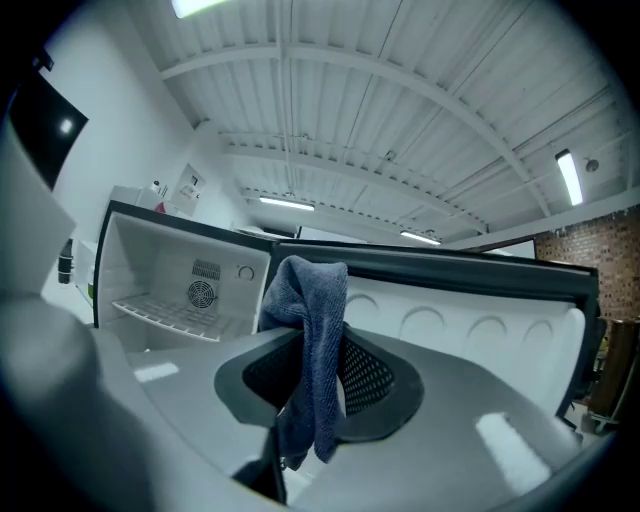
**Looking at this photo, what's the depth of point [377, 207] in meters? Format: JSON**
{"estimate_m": 3.19}

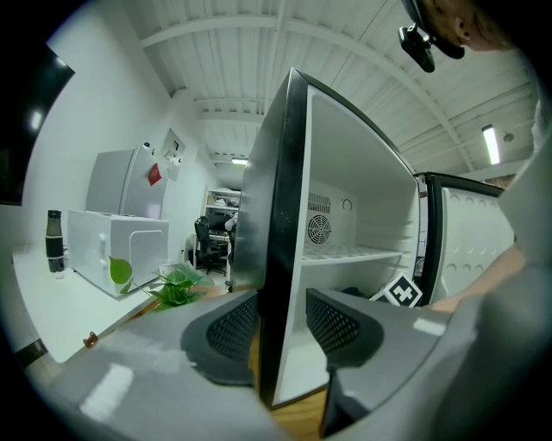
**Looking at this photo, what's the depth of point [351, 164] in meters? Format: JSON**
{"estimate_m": 0.25}

